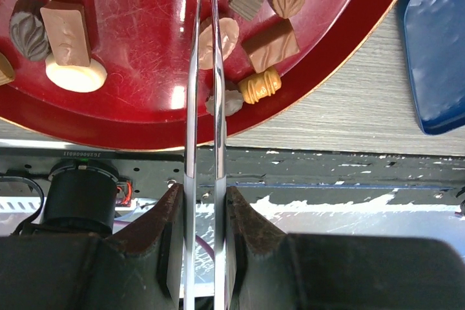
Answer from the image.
left or right: which way does the red plate near (128, 116) go to reach the blue tray near (440, 22)?
A. right
B. left
-> A
Look at the chocolate near (63, 16): is the blue tray near (440, 22) to its left or its right in the photo?
A. left
B. right
-> B
Is the chocolate near (63, 16) closer to the camera than the red plate near (128, 116)? Pick closer if so, farther if not.
A. farther
B. closer
-> B
To reach the blue tray near (440, 22), which vertical direction in the picture must the red plate near (128, 116) travel?
A. down
B. up
-> B
Vertically in the image, from the red plate near (128, 116) to the chocolate near (63, 16): up or down?
A. up
B. down
-> A
